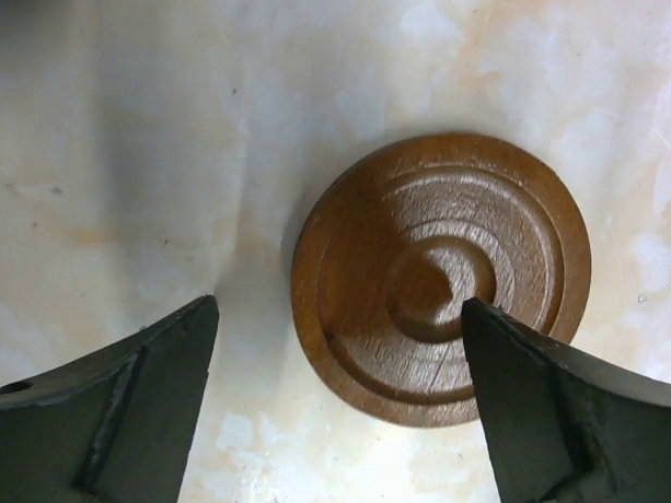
Operator: Which object has the greater depth, the point at (553,408) or the point at (327,107)?
Options: the point at (327,107) | the point at (553,408)
Robot: the point at (327,107)
Operator: Next, the distance between the point at (4,283) and the point at (327,107).
Options: 23.2 cm | 12.7 cm
Robot: 12.7 cm
Operator: Is the point at (127,406) less than 4 cm from the camera?
Options: No | Yes
Robot: No
Operator: Tell me how far it is between the point at (553,408) and the point at (400,338).
Options: 7.6 cm | 4.5 cm
Robot: 7.6 cm
Operator: how far away is the point at (54,448) from the camera in this shot
Options: 22.3 cm | 9.8 cm | 14.8 cm | 6.5 cm
Robot: 6.5 cm
Operator: Please give distance of the point at (486,58) from the point at (54,448).
Options: 23.8 cm | 15.6 cm
Robot: 15.6 cm
